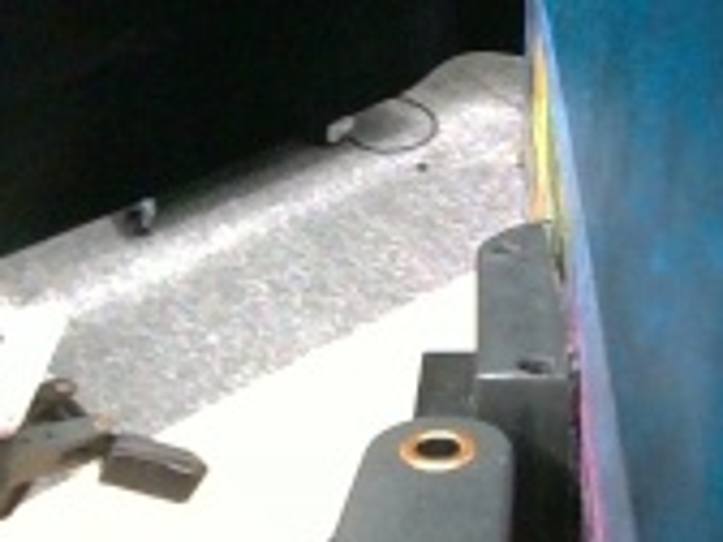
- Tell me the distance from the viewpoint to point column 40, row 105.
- 138.0 centimetres
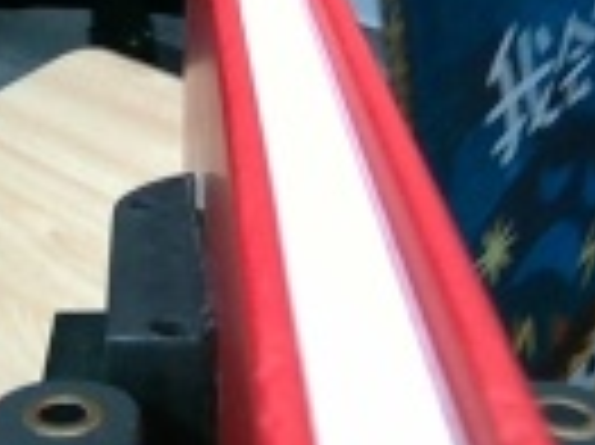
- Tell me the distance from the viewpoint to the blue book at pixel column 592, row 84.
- 28.1 centimetres
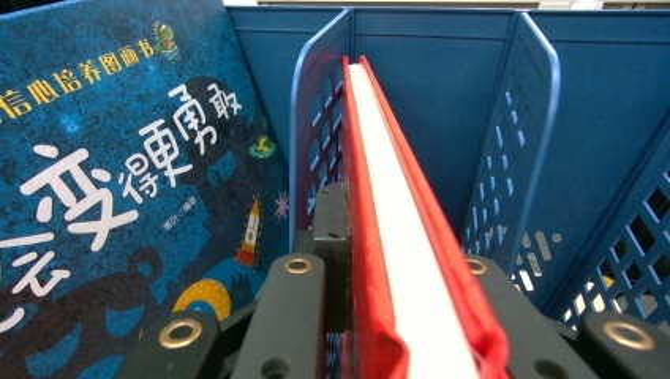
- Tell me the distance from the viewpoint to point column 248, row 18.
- 19.4 centimetres
